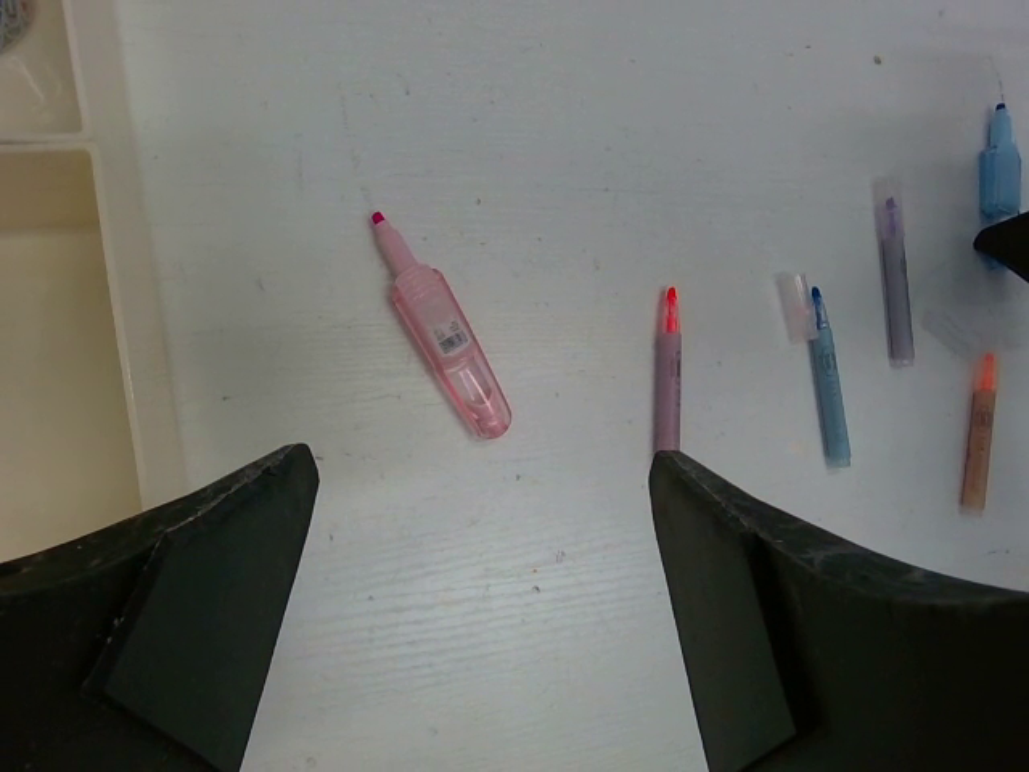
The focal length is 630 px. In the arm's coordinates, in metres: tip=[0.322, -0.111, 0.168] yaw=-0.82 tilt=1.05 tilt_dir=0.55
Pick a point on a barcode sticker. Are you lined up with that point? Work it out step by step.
Barcode sticker: at (452, 336)
Where the gripper would land if it went straight down: (385, 468)
Offset right in the image ≈ 0.026 m
Offset up in the image ≈ 0.060 m
Image right, in the arm's axes = (cos(yaw), sin(yaw)) = (cos(-0.82), sin(-0.82)) = (0.682, -0.731)
Image up, in the arm's axes = (-sin(yaw), cos(yaw)) = (0.731, 0.682)
Move = offset right * image right + offset up * image up = 0.026 * (0.682, -0.731) + 0.060 * (0.731, 0.682) = (0.062, 0.022) m
Goal = tip + move = (0.322, -0.111) + (0.062, 0.022) = (0.384, -0.089) m
Distance to move = sqrt(0.062^2 + 0.022^2) = 0.066 m
Lined up (within 0.02 m)? 0.066 >= 0.02, so no
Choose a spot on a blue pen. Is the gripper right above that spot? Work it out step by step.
Blue pen: at (824, 349)
Where the gripper would land if it went straight down: (385, 468)
Offset right in the image ≈ 0.248 m
Offset up in the image ≈ 0.071 m
Image right, in the arm's axes = (cos(yaw), sin(yaw)) = (cos(-0.82), sin(-0.82)) = (0.682, -0.731)
Image up, in the arm's axes = (-sin(yaw), cos(yaw)) = (0.731, 0.682)
Move = offset right * image right + offset up * image up = 0.248 * (0.682, -0.731) + 0.071 * (0.731, 0.682) = (0.221, -0.133) m
Goal = tip + move = (0.322, -0.111) + (0.221, -0.133) = (0.543, -0.244) m
Distance to move = sqrt(0.221^2 + (-0.133)^2) = 0.258 m
Lined up (within 0.02 m)? 0.258 >= 0.02, so no
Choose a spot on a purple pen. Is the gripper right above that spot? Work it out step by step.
Purple pen: at (669, 338)
Where the gripper would land if it went straight down: (385, 468)
Offset right in the image ≈ 0.144 m
Offset up in the image ≈ 0.069 m
Image right, in the arm's axes = (cos(yaw), sin(yaw)) = (cos(-0.82), sin(-0.82)) = (0.682, -0.731)
Image up, in the arm's axes = (-sin(yaw), cos(yaw)) = (0.731, 0.682)
Move = offset right * image right + offset up * image up = 0.144 * (0.682, -0.731) + 0.069 * (0.731, 0.682) = (0.149, -0.058) m
Goal = tip + move = (0.322, -0.111) + (0.149, -0.058) = (0.471, -0.169) m
Distance to move = sqrt(0.149^2 + (-0.058)^2) = 0.160 m
Lined up (within 0.02 m)? 0.160 >= 0.02, so no
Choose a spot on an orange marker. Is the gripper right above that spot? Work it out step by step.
Orange marker: at (984, 398)
Where the gripper would land if it went straight down: (385, 468)
Offset right in the image ≈ 0.380 m
Offset up in the image ≈ 0.048 m
Image right, in the arm's axes = (cos(yaw), sin(yaw)) = (cos(-0.82), sin(-0.82)) = (0.682, -0.731)
Image up, in the arm's axes = (-sin(yaw), cos(yaw)) = (0.731, 0.682)
Move = offset right * image right + offset up * image up = 0.380 * (0.682, -0.731) + 0.048 * (0.731, 0.682) = (0.294, -0.245) m
Goal = tip + move = (0.322, -0.111) + (0.294, -0.245) = (0.616, -0.356) m
Distance to move = sqrt(0.294^2 + (-0.245)^2) = 0.383 m
Lined up (within 0.02 m)? 0.383 >= 0.02, so no
